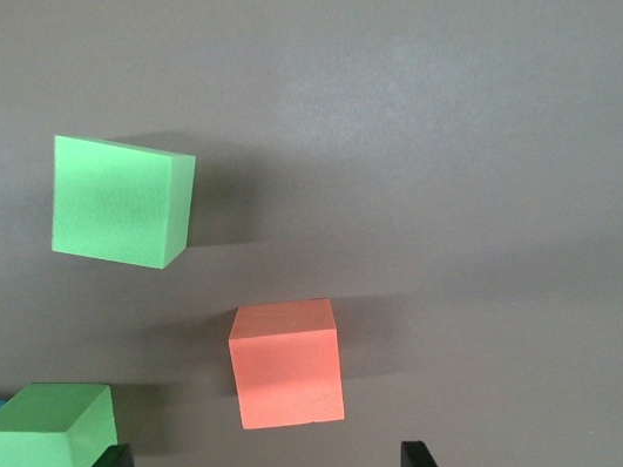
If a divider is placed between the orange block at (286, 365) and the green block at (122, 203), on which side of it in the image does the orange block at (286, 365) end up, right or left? right
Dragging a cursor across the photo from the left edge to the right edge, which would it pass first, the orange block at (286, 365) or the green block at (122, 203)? the green block
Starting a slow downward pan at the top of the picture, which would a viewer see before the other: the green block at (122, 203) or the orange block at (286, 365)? the green block
